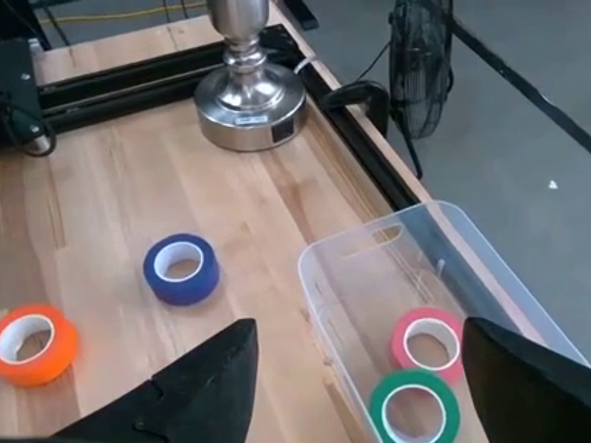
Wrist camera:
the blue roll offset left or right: 13 cm to the left
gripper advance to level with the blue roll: 26 cm
